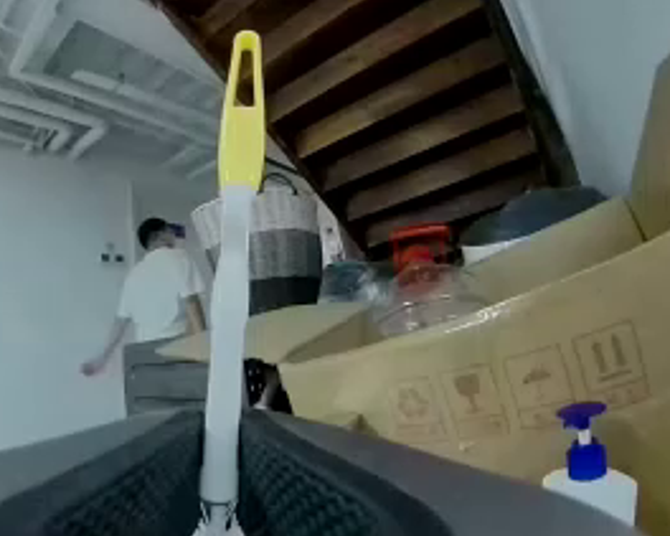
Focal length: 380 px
Q: What's the z-distance of pixel 574,191 from the camera? Answer in a sentence.
A: Pixel 574,191 sits about 113.8 cm away.
Q: Work out whether pixel 1,115 or pixel 529,417 is the more distant one. Answer in a sentence.
A: It's pixel 1,115.
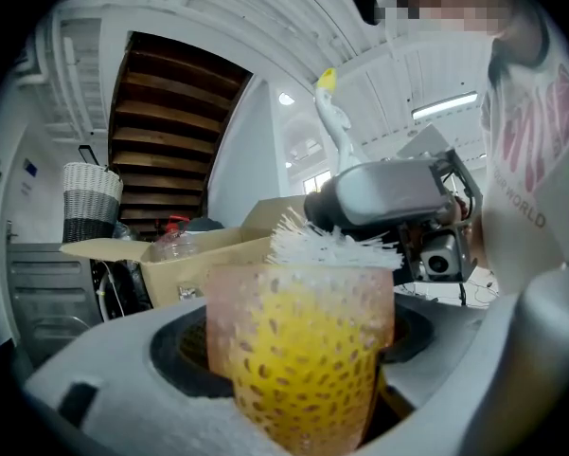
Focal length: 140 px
Q: What's the z-distance of pixel 332,305 from the camera? Answer in a sentence.
A: Pixel 332,305 sits about 5.0 cm away.
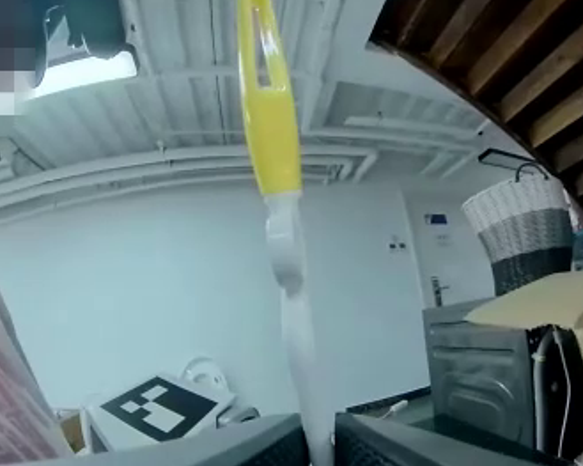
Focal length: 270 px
Q: What's the z-distance of pixel 206,339 from the camera? Answer in a sentence.
A: Pixel 206,339 sits about 210.7 cm away.
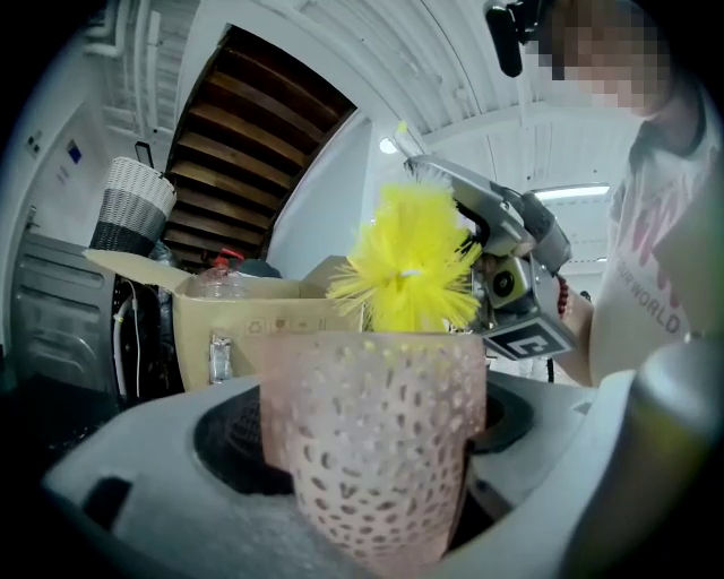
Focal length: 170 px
Q: What's the z-distance of pixel 369,188 from the camera? Answer in a sentence.
A: Pixel 369,188 sits about 104.4 cm away.
